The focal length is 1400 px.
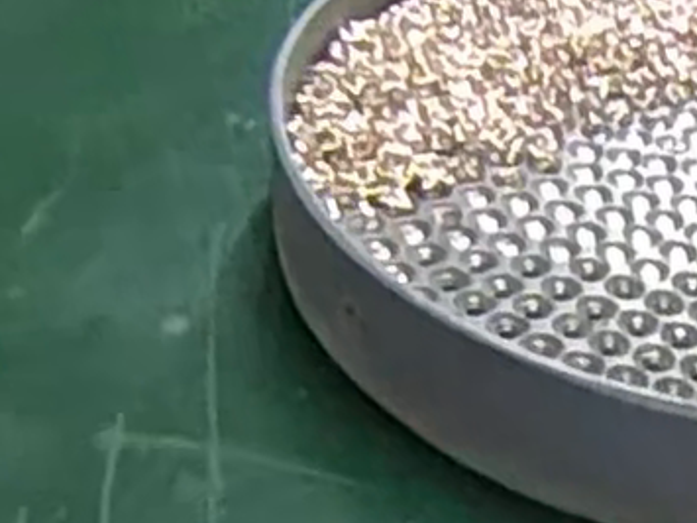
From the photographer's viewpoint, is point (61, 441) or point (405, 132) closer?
point (61, 441)

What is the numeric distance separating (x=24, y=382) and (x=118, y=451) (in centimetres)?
1.6

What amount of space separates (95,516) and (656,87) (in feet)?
0.32

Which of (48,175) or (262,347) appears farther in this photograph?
(48,175)

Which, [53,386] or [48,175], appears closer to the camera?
[53,386]

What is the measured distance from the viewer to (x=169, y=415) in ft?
0.51

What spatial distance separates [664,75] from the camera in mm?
193

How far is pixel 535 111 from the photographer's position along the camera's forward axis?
0.19m

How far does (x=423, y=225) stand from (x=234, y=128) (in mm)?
44

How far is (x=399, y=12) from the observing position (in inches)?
7.83

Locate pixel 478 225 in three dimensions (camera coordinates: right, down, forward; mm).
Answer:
(16, -4, 169)

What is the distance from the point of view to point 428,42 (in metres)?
0.20

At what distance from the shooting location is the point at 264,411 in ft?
0.51

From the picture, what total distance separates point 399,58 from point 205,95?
0.03 m

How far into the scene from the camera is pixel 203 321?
16.7 centimetres

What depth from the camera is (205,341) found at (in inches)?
6.45

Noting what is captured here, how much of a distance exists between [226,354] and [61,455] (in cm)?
2.3

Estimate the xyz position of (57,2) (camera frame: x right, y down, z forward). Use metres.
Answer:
(-0.044, -0.039, 0.226)

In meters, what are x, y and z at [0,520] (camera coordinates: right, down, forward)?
(-0.034, 0.026, 0.142)

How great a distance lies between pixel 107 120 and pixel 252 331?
0.05 meters

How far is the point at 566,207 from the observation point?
17.1cm
